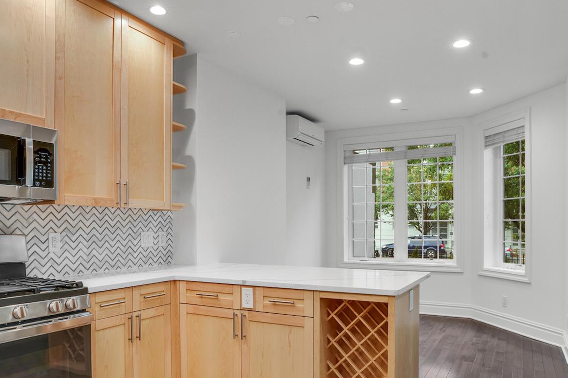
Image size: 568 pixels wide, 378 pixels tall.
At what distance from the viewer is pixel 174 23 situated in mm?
3218

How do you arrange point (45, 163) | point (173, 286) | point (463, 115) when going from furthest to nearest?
point (463, 115)
point (173, 286)
point (45, 163)

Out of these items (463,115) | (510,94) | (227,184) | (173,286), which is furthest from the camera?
(463,115)

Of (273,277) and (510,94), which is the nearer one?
(273,277)

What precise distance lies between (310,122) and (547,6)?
3270mm

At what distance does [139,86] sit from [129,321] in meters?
1.56

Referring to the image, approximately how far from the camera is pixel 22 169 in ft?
7.69

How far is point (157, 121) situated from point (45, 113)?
2.73ft

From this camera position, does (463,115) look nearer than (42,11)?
No

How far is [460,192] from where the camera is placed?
5.76 meters

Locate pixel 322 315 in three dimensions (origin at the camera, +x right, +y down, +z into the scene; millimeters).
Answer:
(217, 715, 2451)

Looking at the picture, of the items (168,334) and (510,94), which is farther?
(510,94)

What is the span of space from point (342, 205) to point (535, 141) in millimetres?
2711

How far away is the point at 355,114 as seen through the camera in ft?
18.9

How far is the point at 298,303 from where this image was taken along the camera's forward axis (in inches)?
98.0

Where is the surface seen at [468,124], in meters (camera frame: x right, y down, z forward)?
(2.41, -0.83, 5.79)

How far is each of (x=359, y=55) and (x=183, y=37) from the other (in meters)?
1.40

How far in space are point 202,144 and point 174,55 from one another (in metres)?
0.71

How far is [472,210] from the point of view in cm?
566

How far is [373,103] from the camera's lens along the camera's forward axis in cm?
520

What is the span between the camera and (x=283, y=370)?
8.26ft

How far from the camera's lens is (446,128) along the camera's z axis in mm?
5914

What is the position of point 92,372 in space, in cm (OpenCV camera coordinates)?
(-101, 98, 235)
